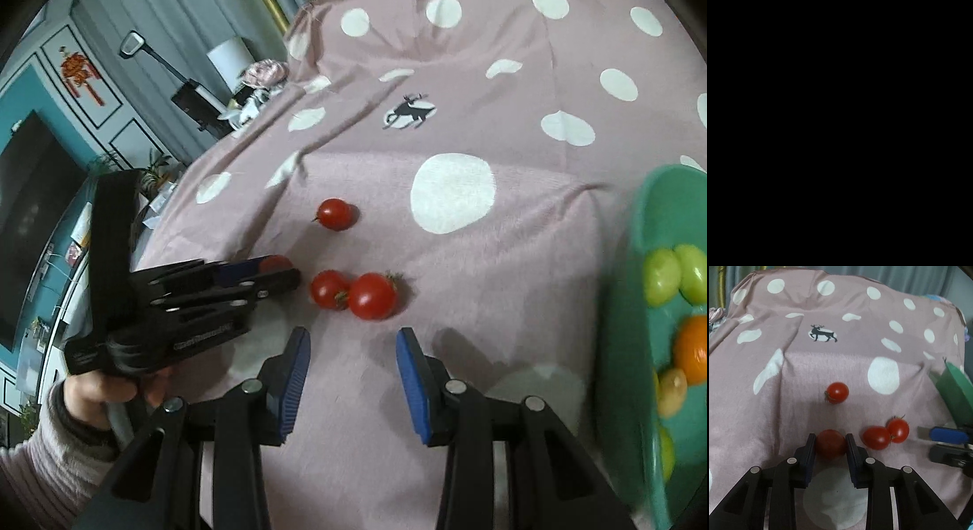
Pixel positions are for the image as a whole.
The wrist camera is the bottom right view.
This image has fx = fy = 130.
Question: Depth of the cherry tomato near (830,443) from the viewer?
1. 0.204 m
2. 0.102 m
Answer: 2

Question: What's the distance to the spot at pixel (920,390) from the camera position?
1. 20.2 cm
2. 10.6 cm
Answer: 1

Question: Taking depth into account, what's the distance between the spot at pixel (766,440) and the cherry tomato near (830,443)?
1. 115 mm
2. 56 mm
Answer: 2

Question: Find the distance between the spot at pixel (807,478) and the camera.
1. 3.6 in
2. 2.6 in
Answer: 2

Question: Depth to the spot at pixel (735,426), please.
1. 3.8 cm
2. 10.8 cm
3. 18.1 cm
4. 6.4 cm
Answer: 2

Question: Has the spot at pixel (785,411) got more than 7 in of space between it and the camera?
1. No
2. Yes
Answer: 1

